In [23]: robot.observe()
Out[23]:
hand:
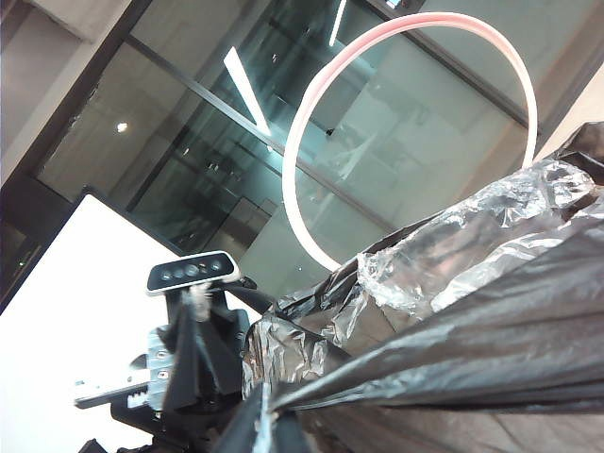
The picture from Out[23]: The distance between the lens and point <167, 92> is 10.5ft.
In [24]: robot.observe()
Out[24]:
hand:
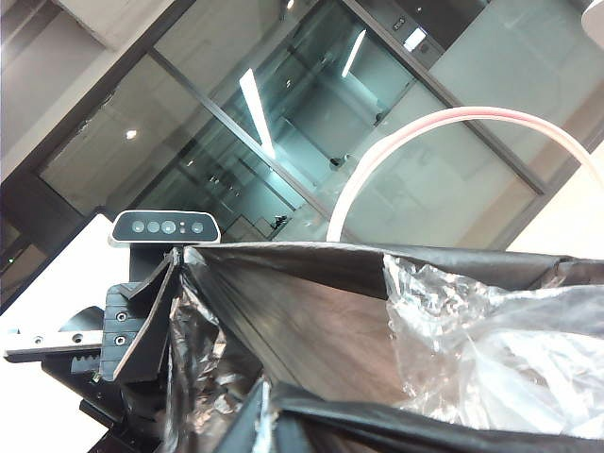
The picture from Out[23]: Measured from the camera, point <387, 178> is 9.4ft away.
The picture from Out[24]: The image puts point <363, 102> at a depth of 10.6ft.
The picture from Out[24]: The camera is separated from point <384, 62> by 9.8ft.
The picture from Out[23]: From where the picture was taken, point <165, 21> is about 9.2ft away.
